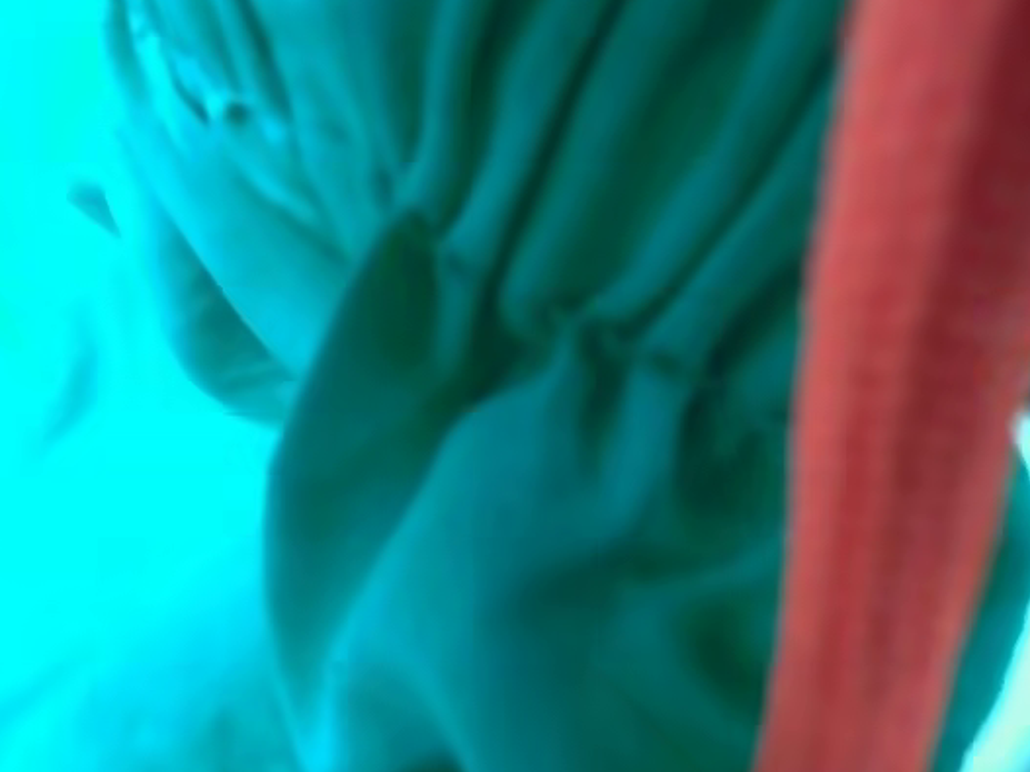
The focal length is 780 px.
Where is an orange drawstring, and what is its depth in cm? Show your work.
Location: (884, 401)
Opposite edges: (800, 364), (1027, 397)
Apparent size = √((1027 - 800)² + (397 - 364)²) = 229 px
True size ≈ 3.7 cm
Depth = focal length · true size / apparent size = 780 · 3.7 / 229 = 12.6 cm
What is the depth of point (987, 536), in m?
0.128
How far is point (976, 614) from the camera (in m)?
0.130
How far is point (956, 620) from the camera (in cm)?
12.8
